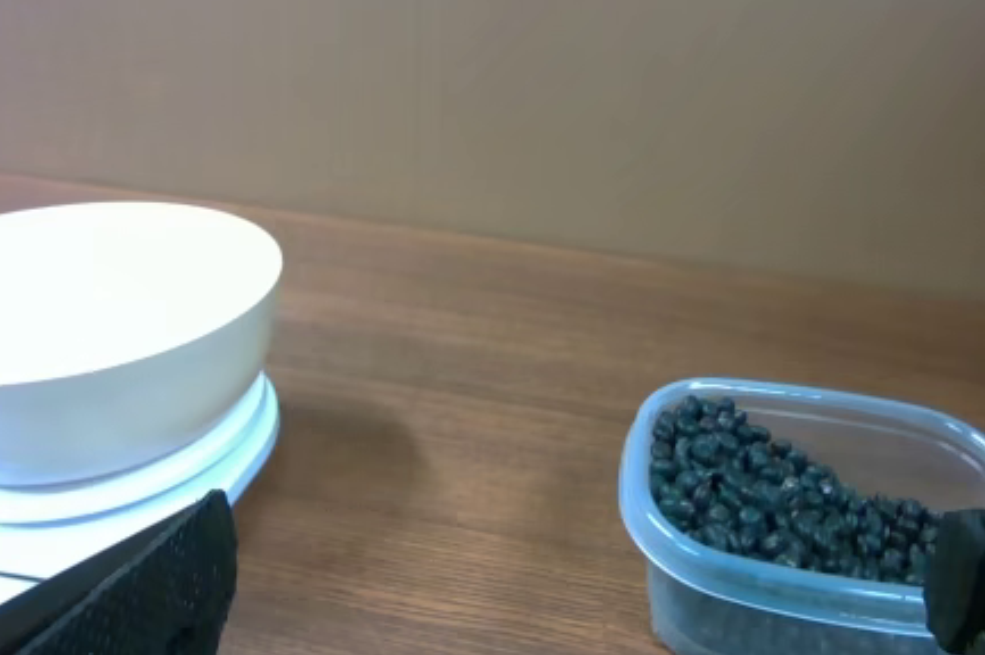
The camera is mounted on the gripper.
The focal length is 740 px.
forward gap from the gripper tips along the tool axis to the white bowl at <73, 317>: 251 mm
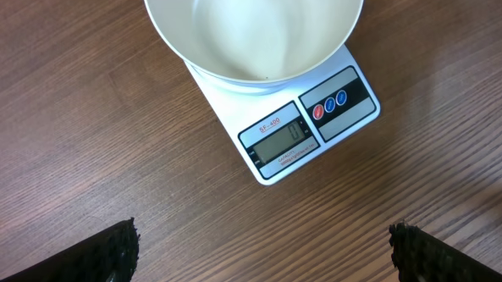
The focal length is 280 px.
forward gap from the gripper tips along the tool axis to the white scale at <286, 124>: 188 mm
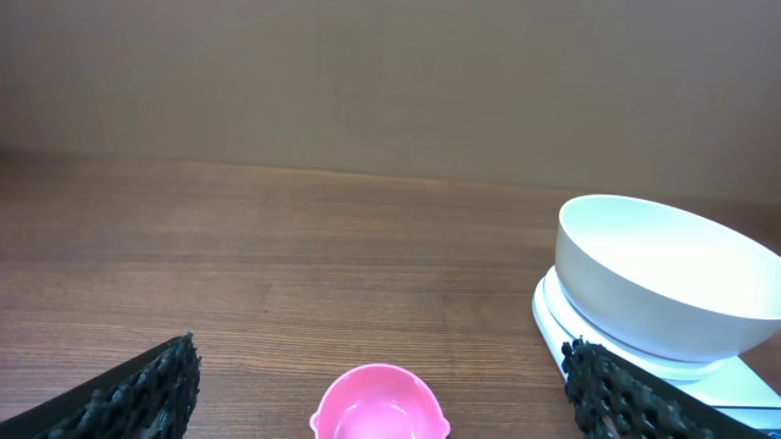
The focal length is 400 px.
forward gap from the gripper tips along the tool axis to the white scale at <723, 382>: 140 mm
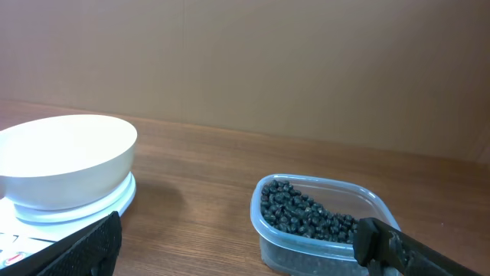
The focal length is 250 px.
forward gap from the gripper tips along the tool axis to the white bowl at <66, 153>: 251 mm
